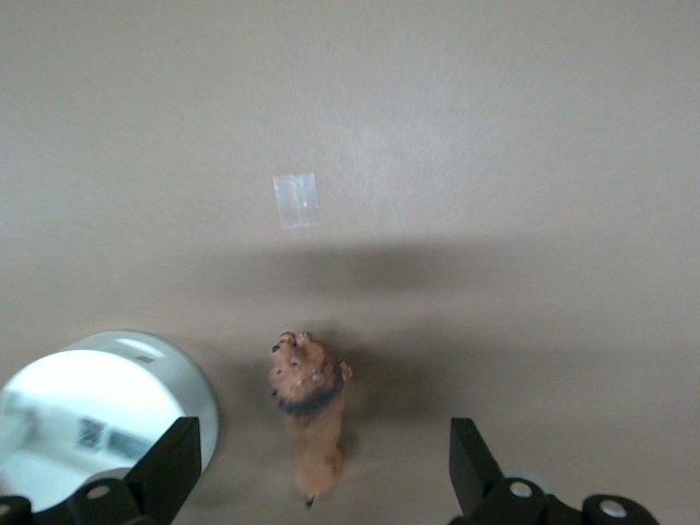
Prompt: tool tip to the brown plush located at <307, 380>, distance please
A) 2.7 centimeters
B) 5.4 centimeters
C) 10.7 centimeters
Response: A) 2.7 centimeters

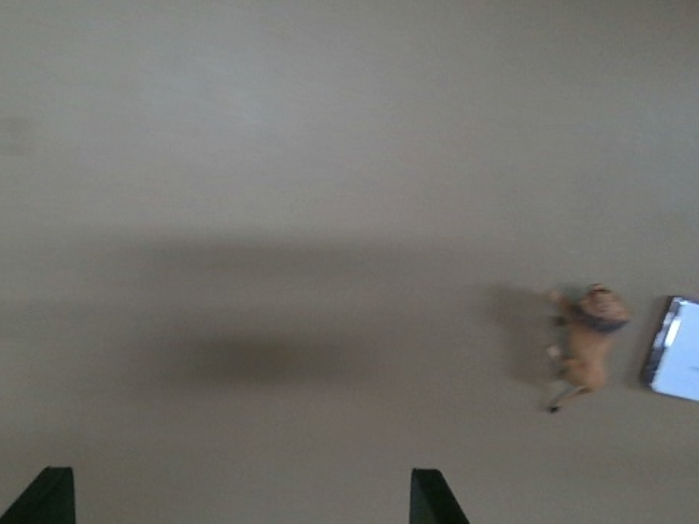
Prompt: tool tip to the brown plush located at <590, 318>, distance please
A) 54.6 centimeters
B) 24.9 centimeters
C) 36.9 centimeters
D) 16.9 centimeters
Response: C) 36.9 centimeters

